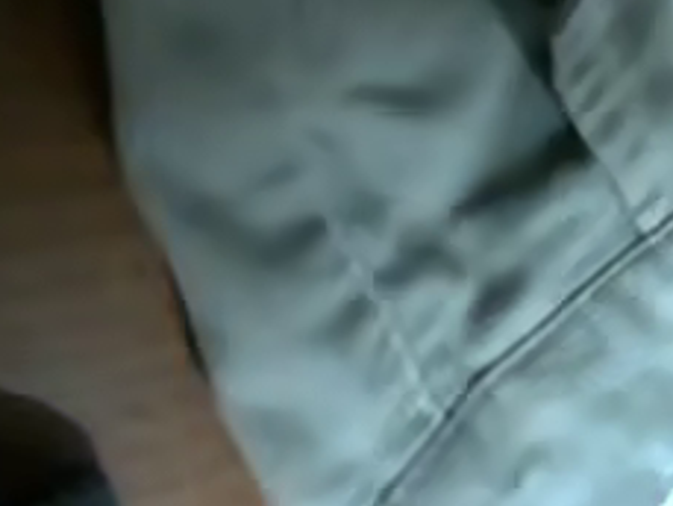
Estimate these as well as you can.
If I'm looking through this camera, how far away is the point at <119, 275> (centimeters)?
10.5 cm

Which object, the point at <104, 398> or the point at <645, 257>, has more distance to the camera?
The point at <645, 257>

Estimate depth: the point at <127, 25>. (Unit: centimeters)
9.3 cm

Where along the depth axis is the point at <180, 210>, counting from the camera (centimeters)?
10.1 cm

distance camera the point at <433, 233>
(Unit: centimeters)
11.6 cm

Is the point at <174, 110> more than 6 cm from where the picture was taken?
Yes

